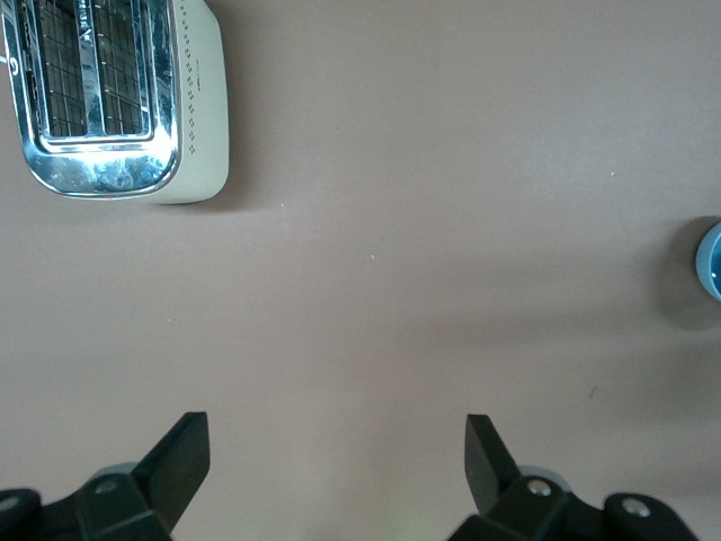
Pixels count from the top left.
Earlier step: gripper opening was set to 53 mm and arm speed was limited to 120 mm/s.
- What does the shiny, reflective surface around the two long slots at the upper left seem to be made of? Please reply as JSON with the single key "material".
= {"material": "metal"}
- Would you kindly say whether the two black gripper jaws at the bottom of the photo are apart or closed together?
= Apart, with a wide gap
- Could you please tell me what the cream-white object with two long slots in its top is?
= It is a two-slot toaster.
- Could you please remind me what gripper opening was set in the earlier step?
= 53 mm
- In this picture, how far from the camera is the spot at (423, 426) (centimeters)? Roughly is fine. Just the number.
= 63
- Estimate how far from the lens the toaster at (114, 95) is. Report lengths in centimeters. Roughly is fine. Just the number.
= 42
